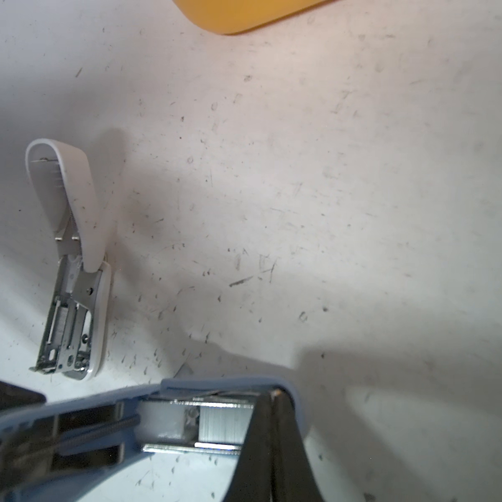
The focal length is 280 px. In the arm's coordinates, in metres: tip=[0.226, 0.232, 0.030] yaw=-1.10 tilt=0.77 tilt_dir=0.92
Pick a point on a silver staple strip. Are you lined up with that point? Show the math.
Silver staple strip: pixel (219, 420)
Where the gripper would land if lowered straight down: (287, 394)
Gap right in the image ~ -0.020 m
Gap up in the image ~ -0.006 m
Image right, in the arm's axes = (cos(yaw), sin(yaw)) = (cos(-1.10), sin(-1.10)) = (0.454, -0.891)
Image up, in the arm's axes = (-sin(yaw), cos(yaw)) = (0.891, 0.454)
Move = gap right * image right + gap up * image up = -0.020 * (0.454, -0.891) + (-0.006) * (0.891, 0.454) = (-0.014, 0.015) m
Goal = tip + move = (0.226, 0.232) + (-0.014, 0.015) = (0.212, 0.247) m
Distance to move = sqrt((-0.014)**2 + 0.015**2) = 0.021 m
Lined up (within 0.02 m)? 0.021 >= 0.02, so no
